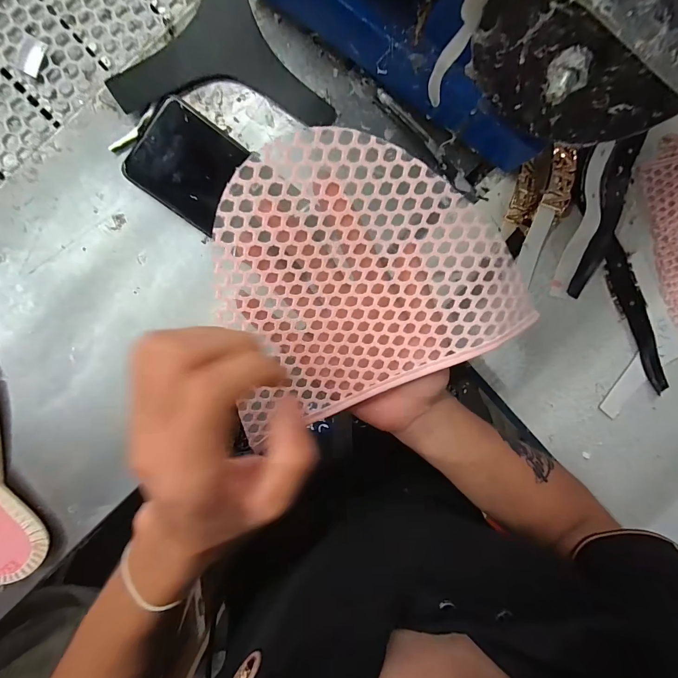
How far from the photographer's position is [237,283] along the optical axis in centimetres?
20.1

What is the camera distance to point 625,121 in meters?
0.136

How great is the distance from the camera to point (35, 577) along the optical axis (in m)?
0.313

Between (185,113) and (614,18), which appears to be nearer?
(614,18)

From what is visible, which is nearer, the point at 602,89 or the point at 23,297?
the point at 602,89

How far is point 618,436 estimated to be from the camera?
370 mm

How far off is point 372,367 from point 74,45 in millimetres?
372

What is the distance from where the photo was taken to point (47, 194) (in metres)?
0.272

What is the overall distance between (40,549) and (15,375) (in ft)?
0.515

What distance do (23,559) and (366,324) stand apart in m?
0.367

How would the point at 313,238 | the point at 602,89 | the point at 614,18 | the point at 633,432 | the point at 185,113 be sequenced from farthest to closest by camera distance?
the point at 633,432
the point at 185,113
the point at 313,238
the point at 602,89
the point at 614,18

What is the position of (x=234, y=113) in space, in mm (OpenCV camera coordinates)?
(-89, -193, 285)

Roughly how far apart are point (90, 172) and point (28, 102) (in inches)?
3.71

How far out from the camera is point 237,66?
10.92 inches

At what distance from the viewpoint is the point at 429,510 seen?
340 mm

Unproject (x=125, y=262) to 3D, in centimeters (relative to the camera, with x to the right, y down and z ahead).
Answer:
(-18.7, -6.7, 29.1)

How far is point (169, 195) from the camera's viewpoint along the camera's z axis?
27.5 cm

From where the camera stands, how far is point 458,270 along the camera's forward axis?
7.86 inches

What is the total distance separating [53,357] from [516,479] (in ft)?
1.374

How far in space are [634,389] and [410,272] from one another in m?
0.335

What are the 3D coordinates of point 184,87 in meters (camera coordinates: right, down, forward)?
(-0.127, -0.207, 0.274)

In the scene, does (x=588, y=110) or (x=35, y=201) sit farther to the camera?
(x=35, y=201)

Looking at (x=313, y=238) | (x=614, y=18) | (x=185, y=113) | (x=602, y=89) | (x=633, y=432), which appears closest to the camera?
(x=614, y=18)
